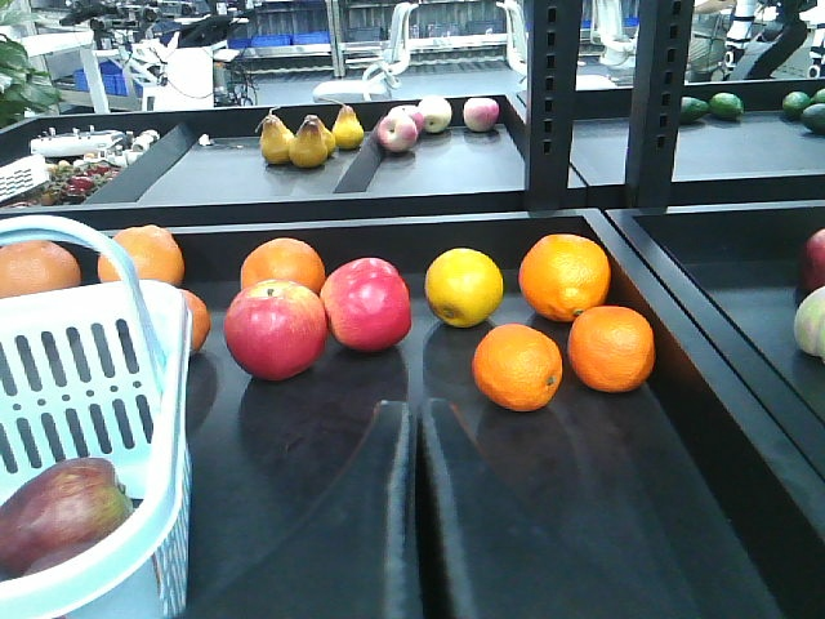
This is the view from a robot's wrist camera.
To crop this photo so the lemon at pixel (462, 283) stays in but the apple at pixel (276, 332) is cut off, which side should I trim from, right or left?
Left.
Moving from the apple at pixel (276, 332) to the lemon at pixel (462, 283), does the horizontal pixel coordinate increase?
Yes.
